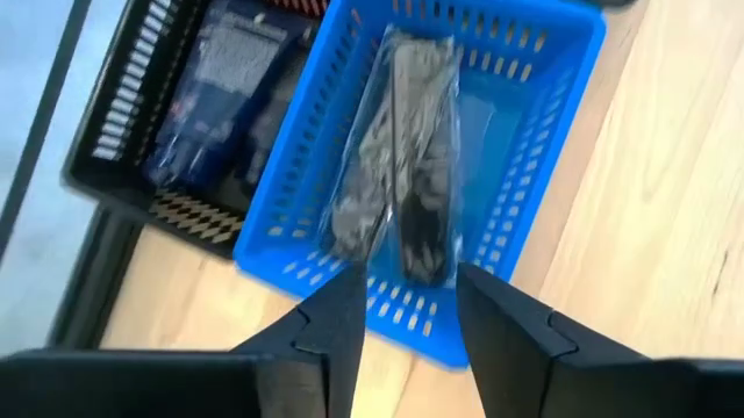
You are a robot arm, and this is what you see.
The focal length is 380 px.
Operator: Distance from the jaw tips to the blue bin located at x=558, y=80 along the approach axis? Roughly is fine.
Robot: approximately 0.08 meters
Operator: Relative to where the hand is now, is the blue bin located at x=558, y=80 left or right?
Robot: right
